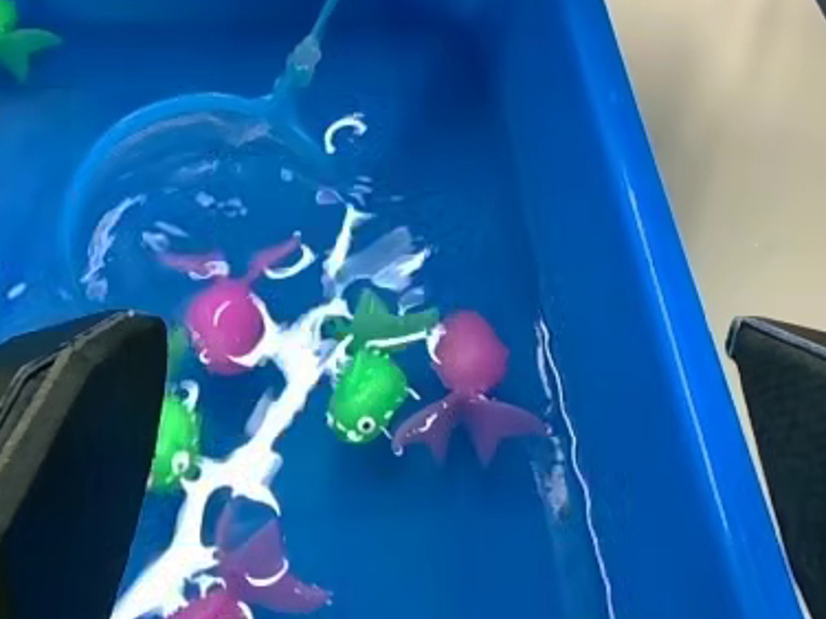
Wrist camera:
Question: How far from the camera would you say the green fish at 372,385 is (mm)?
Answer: 193

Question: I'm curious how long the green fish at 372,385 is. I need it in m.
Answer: 0.021

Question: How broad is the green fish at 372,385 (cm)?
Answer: 1.4

